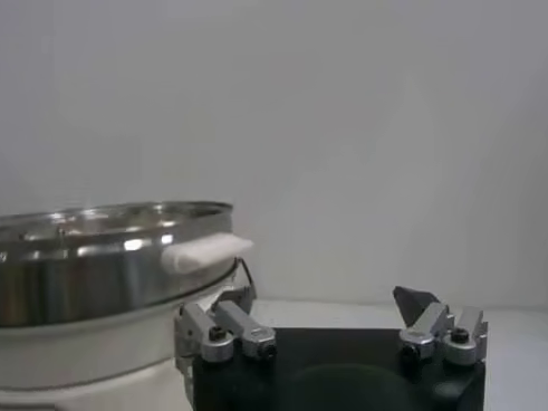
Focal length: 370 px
Q1. Distance of point (438, 196) from the lens?
A1. The depth is 60.7 cm.

Q2. Could you estimate how far point (416, 59) is from the camera?
A2. Close to 57.7 cm.

Q3. Is it the case that point (207, 24) is closer to the camera than point (491, 68)? Write 1 for yes and 0 for no.
A3. 0

Q4. Can you tell how far point (166, 152) is from the camera?
A4. I'd say 76.1 cm.

